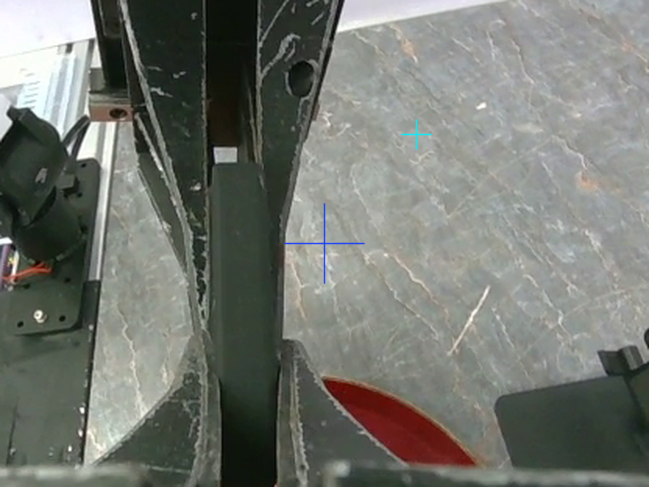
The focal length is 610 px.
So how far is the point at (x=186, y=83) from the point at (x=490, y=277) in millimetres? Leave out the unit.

400

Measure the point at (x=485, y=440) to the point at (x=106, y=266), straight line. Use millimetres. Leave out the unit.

357

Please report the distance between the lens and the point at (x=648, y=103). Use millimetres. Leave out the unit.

592

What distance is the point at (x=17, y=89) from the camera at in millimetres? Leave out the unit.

711

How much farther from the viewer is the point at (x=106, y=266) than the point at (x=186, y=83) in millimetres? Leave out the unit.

402

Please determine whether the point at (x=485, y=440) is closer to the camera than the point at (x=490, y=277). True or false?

true

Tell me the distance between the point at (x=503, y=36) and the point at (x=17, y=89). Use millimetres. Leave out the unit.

558

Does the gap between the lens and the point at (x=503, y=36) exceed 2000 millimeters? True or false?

false

